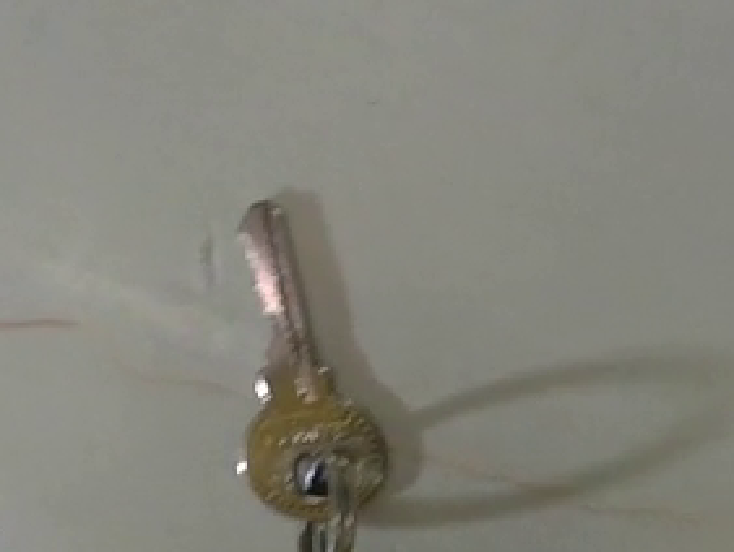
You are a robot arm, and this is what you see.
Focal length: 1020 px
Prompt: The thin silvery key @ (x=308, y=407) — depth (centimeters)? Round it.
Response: 11 cm

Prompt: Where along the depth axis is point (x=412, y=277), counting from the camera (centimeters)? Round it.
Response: 10 cm

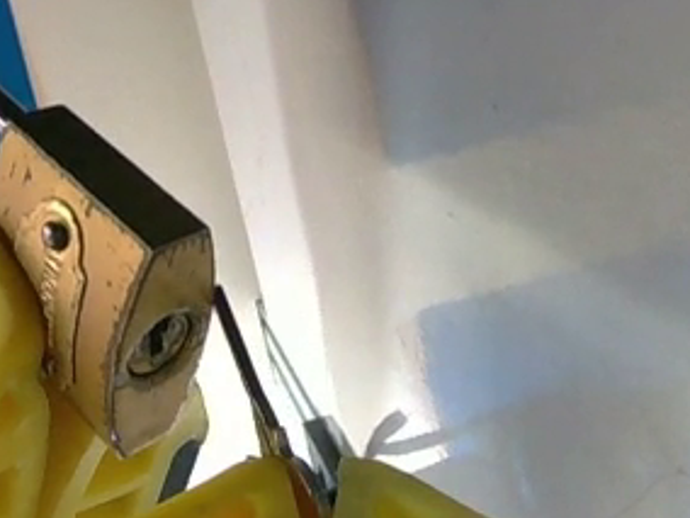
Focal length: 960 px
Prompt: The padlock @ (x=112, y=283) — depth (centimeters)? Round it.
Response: 9 cm

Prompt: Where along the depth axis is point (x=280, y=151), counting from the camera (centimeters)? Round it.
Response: 42 cm

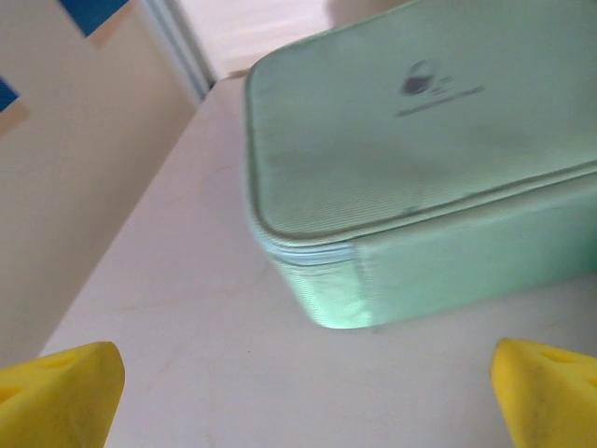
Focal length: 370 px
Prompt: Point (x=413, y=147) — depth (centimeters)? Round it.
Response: 19 cm

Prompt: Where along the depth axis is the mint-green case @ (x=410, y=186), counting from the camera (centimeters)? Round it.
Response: 18 cm

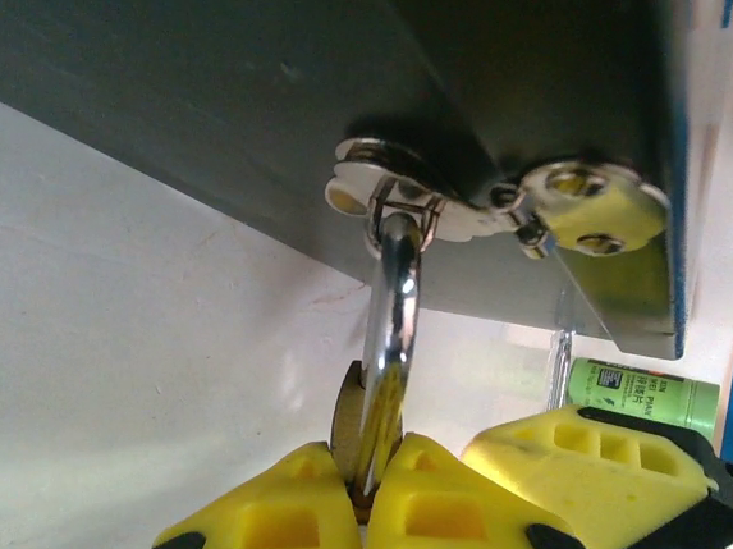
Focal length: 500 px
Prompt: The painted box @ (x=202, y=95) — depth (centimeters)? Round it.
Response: 6 cm

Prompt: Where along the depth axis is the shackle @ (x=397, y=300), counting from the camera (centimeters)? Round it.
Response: 7 cm

